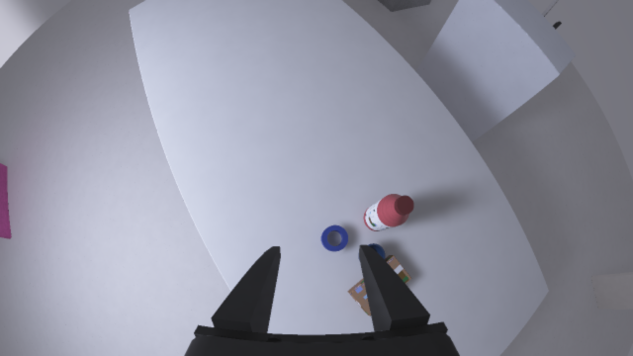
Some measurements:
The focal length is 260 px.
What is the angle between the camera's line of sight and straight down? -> about 17 deg
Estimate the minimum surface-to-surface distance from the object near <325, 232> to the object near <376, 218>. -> about 4.7 cm
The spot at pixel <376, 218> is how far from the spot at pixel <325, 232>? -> about 10.7 cm
